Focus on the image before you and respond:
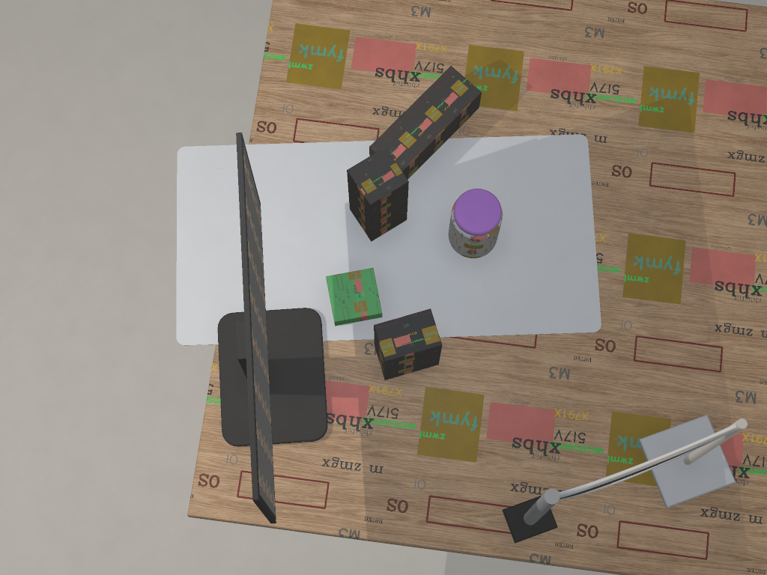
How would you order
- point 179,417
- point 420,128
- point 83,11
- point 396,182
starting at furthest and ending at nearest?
1. point 83,11
2. point 179,417
3. point 420,128
4. point 396,182

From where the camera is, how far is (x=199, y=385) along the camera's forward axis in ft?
9.872

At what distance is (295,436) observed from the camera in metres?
2.306

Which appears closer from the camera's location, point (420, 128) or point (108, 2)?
point (420, 128)

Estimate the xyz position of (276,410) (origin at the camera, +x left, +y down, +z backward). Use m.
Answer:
(0.173, 0.198, -2.316)

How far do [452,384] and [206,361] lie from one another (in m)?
0.837

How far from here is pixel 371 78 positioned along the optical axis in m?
2.474

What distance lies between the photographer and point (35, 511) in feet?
9.654

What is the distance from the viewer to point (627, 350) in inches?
92.64

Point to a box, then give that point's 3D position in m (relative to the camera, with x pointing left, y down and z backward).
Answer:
[377,194], at (0.009, -0.143, -2.211)

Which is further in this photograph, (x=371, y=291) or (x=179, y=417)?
(x=179, y=417)

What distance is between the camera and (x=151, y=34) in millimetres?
3212

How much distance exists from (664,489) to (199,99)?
1431mm

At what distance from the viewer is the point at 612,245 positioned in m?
2.399

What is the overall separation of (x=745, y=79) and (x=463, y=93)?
49.7 centimetres

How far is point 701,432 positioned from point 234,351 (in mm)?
762

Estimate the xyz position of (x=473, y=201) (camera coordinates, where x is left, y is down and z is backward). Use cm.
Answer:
(-14.1, -13.5, -227.4)

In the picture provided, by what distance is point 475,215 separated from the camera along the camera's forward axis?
2.269 metres
